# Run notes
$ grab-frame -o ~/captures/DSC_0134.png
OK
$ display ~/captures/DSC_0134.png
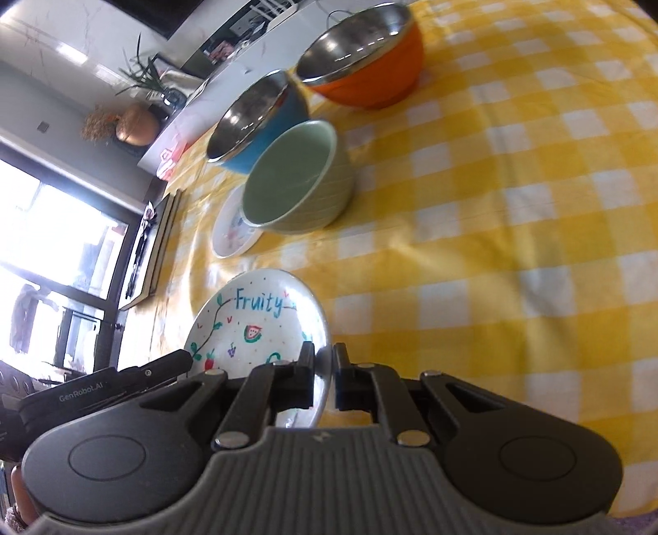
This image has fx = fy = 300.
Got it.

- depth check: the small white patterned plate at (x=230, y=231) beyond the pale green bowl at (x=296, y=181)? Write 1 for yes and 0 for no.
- 1
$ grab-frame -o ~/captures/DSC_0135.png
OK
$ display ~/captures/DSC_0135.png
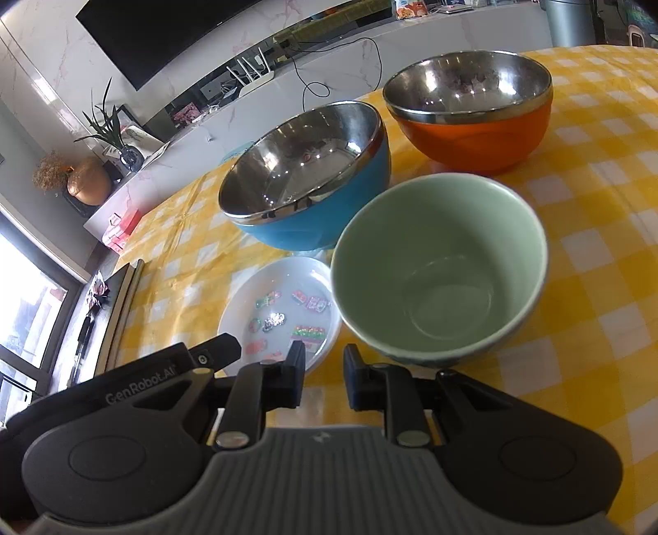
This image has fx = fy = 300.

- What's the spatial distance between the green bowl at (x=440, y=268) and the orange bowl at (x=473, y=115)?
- 9.0 cm
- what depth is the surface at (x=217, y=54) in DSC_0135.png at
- 123.5 cm
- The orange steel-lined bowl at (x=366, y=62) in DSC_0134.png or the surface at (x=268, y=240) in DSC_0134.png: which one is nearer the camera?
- The orange steel-lined bowl at (x=366, y=62) in DSC_0134.png
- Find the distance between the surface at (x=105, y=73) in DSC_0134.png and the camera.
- 140.3 cm
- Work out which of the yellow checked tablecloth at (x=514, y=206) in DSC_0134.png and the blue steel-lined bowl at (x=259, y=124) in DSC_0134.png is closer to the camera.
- The yellow checked tablecloth
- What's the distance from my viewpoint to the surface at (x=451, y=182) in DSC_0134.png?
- 19.1 cm
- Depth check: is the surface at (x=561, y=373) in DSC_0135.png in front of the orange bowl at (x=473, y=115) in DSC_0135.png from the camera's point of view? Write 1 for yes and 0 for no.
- 1
